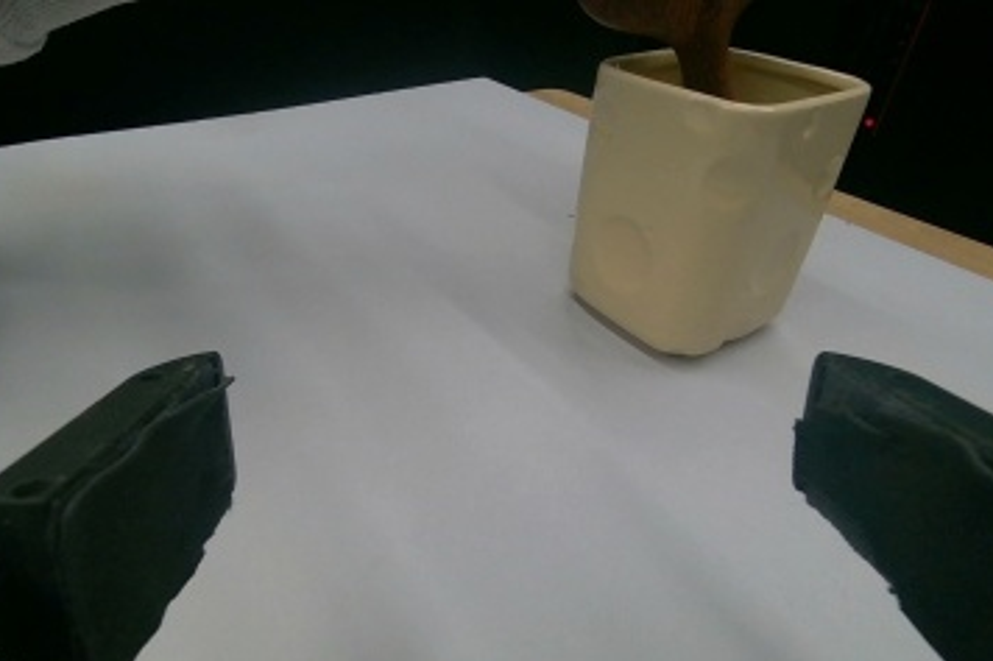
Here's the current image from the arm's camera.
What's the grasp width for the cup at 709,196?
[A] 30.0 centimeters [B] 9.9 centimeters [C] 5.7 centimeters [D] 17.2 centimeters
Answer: B
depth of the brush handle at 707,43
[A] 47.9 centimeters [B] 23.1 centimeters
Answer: B
